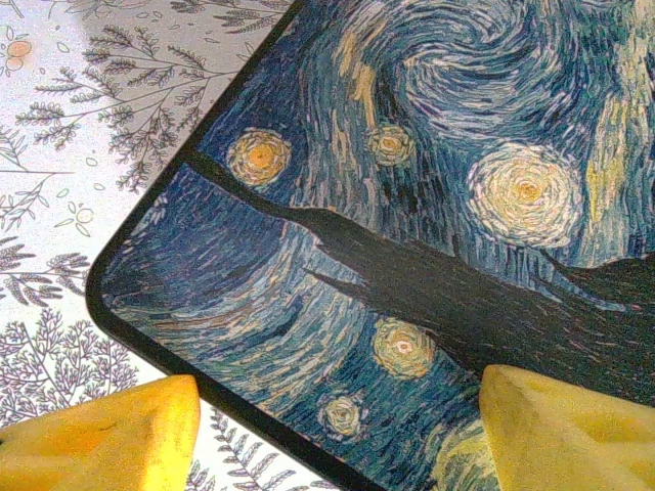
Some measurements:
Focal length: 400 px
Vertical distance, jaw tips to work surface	3 inches
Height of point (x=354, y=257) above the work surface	3 inches
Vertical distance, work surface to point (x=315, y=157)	3 inches
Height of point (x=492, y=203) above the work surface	3 inches
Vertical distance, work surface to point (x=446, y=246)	3 inches
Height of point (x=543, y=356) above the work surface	3 inches
